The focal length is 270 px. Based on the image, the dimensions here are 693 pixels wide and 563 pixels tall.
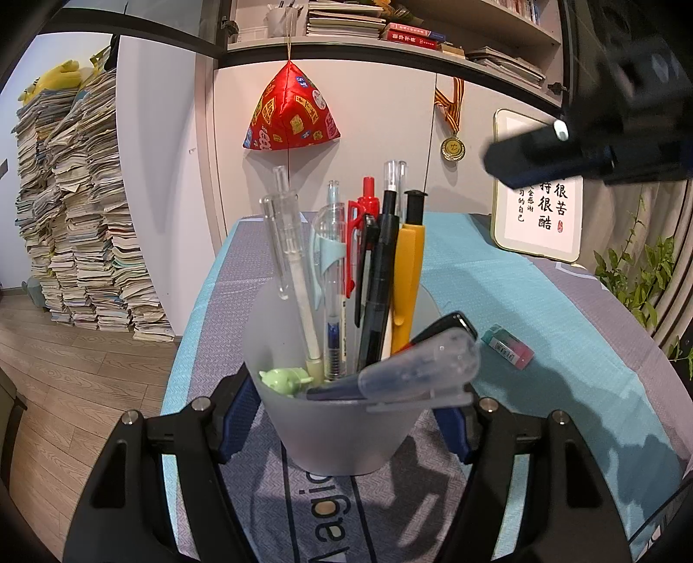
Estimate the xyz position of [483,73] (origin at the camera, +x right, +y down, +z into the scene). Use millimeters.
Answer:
(361, -557, 473)

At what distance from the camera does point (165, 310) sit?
677mm

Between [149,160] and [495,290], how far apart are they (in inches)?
27.64

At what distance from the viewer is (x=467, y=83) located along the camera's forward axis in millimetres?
481

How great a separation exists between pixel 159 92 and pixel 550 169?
662mm

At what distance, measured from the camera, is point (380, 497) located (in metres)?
0.107

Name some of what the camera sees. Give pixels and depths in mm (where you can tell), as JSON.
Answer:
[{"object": "frosted plastic pen cup", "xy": [343, 428], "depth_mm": 79}, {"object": "capped clear-blue pen", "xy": [415, 368]}, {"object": "medal", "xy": [453, 147], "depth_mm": 569}, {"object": "red pouch", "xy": [291, 111], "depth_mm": 368}, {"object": "plant", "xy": [644, 277]}]

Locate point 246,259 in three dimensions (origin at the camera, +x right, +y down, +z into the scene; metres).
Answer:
(-0.119, -0.027, 0.295)

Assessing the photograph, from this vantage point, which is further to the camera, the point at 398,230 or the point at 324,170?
the point at 324,170

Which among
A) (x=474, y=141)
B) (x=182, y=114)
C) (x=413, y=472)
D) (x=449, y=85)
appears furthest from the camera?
(x=474, y=141)

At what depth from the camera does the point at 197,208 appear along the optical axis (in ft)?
1.734

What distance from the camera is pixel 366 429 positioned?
8.1cm

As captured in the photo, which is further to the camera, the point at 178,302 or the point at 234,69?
the point at 178,302

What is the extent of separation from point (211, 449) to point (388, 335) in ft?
0.257

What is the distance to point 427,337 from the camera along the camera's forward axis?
7.0cm

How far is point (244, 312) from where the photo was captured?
8.76 inches

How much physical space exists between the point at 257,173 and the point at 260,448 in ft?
1.921

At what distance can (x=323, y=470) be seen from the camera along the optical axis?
0.110 meters
